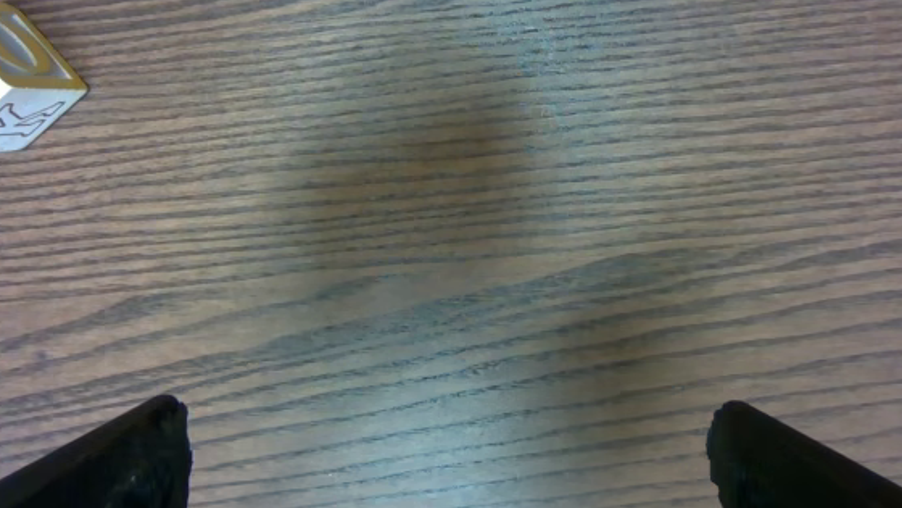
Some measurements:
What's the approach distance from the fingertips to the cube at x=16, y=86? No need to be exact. 6 cm.
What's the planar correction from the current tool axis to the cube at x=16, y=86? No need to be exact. 11 cm left / 5 cm up.
